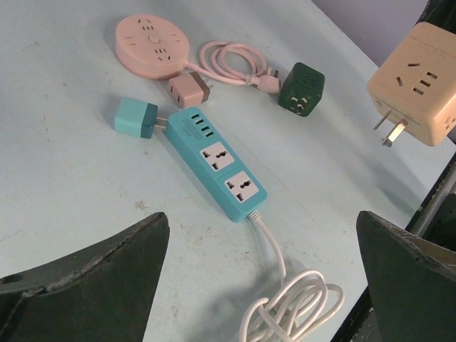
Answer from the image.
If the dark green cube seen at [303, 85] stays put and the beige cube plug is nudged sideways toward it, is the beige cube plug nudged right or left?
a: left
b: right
a
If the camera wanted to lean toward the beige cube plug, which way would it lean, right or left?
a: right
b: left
a
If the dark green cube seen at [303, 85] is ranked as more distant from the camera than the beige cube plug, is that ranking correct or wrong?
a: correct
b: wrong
a
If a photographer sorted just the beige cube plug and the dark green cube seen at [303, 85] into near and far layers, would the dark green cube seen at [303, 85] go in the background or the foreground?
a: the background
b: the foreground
a
